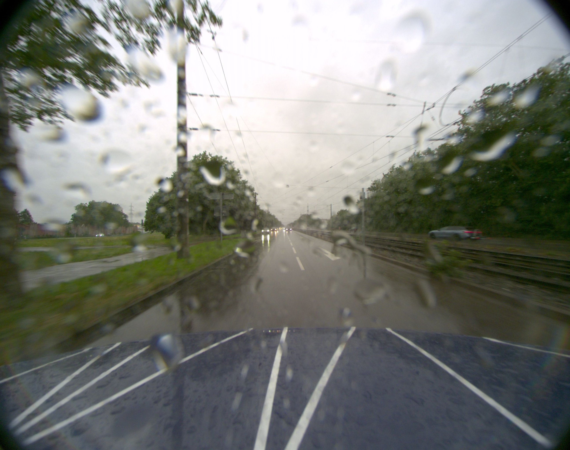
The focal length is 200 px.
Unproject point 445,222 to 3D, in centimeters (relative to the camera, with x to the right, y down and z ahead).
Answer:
(2478, -68, 3106)

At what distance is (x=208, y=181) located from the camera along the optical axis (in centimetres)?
3382

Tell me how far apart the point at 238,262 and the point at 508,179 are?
3449cm

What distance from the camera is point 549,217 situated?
19276 millimetres

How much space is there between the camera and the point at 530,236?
20886mm

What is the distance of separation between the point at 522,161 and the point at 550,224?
32.5 ft

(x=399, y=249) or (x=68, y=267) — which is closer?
(x=68, y=267)

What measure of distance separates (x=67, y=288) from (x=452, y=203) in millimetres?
40040

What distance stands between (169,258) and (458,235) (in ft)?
82.2

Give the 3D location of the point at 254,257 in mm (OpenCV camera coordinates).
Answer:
(-1707, 1656, 10859)

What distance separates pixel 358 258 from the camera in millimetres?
9743

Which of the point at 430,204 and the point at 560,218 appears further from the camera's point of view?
the point at 430,204

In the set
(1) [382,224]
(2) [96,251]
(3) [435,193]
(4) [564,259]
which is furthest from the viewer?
(1) [382,224]

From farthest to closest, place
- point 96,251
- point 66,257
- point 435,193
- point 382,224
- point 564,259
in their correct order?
point 382,224 > point 435,193 > point 96,251 > point 66,257 > point 564,259

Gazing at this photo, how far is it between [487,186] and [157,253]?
3645cm

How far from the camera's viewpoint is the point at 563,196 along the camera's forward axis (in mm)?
18343

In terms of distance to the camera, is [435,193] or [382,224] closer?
[435,193]

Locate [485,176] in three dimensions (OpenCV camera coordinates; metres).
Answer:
(26.75, -6.85, 26.88)

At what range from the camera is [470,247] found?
1251 cm

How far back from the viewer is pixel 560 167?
2050 centimetres

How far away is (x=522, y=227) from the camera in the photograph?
2109 centimetres

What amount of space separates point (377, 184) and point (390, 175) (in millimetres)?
3400

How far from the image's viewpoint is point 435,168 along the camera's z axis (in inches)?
1368
